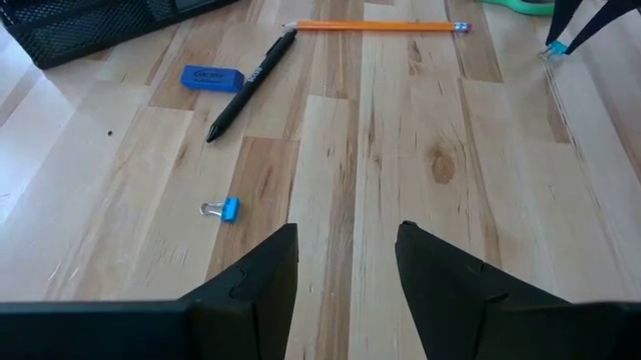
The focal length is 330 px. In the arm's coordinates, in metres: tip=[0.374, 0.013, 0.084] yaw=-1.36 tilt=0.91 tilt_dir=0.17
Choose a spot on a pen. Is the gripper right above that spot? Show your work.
Pen: at (250, 85)
Going straight down, the gripper lands at: (332, 300)
Error right in the image: about -0.065 m
Error up in the image: about 0.163 m
Image right, in the arm's axes = (cos(yaw), sin(yaw)) = (cos(-1.36), sin(-1.36)) = (0.209, -0.978)
Image up, in the arm's axes = (-sin(yaw), cos(yaw)) = (0.978, 0.209)
Move = error right * image right + error up * image up = -0.065 * (0.209, -0.978) + 0.163 * (0.978, 0.209) = (0.146, 0.098) m
New position = tip + move = (0.374, 0.013) + (0.146, 0.098) = (0.520, 0.111) m
Length of the move = sqrt(0.146^2 + 0.098^2) = 0.176 m
Lined up (within 0.02 m)? 0.176 >= 0.02, so no
